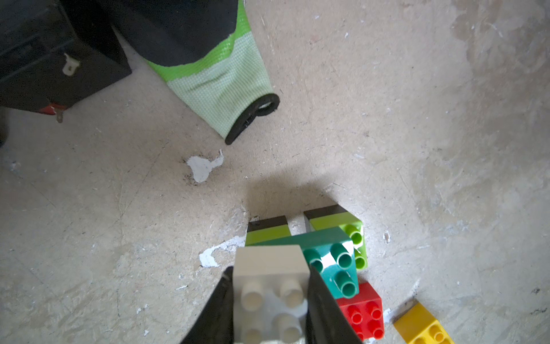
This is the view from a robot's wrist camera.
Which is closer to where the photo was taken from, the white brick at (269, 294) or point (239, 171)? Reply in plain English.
Of the white brick at (269, 294) and point (239, 171), the camera is closer to the white brick at (269, 294).

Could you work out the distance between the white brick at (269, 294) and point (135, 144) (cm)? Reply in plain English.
Point (135, 144) lies at a distance from the white brick at (269, 294) of about 14.6 cm.

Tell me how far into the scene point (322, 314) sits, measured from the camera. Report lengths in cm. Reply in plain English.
The depth of point (322, 314) is 6.7 cm.

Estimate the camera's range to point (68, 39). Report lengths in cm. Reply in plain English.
Relative to the camera, point (68, 39) sits at a depth of 10.1 cm.

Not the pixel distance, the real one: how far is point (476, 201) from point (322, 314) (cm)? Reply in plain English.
The real-world distance between point (476, 201) and point (322, 314) is approximately 19.9 cm.

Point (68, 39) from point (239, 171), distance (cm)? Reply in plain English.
The actual distance between point (68, 39) and point (239, 171) is close to 11.9 cm.

